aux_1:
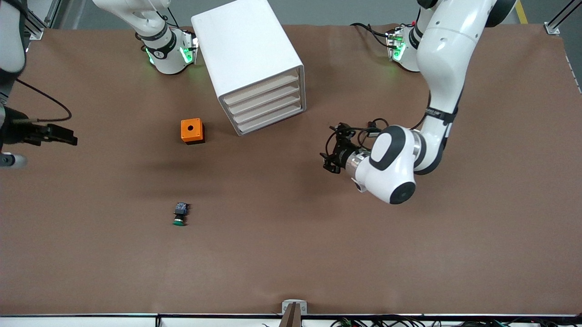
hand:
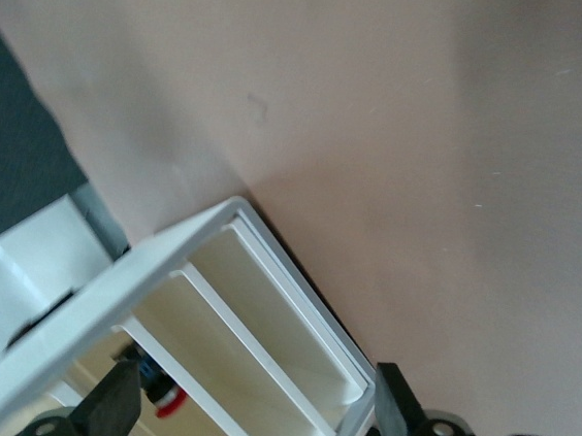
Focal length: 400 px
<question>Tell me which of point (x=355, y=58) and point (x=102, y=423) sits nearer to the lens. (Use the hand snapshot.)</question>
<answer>Point (x=102, y=423) is closer to the camera.</answer>
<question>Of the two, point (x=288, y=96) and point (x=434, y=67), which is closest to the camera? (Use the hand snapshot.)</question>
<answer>Point (x=434, y=67) is closer to the camera.</answer>
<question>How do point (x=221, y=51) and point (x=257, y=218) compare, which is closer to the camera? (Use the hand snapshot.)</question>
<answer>Looks like point (x=221, y=51).</answer>
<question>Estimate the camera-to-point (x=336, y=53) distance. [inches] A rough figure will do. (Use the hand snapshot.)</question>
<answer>Roughly 9 in.</answer>
